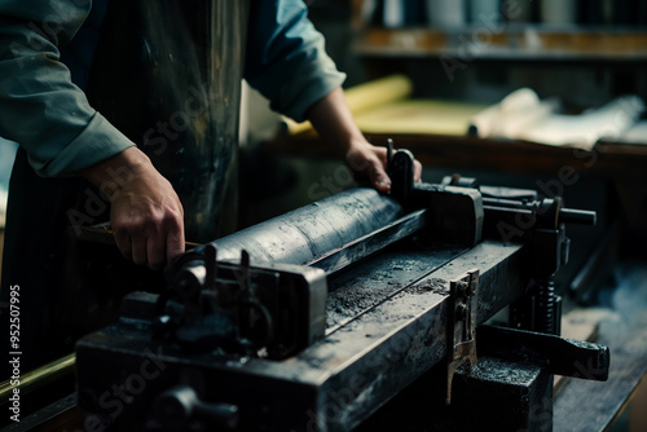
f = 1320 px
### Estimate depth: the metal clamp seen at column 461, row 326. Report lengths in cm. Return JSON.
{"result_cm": 152.4}

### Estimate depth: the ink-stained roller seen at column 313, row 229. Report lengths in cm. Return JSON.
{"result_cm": 157.9}

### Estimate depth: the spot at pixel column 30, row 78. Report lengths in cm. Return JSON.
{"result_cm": 155.3}

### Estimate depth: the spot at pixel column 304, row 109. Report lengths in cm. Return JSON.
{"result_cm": 206.8}

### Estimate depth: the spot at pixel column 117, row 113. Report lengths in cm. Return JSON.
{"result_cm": 182.1}

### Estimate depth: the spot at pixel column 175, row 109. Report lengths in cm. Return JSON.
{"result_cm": 185.9}

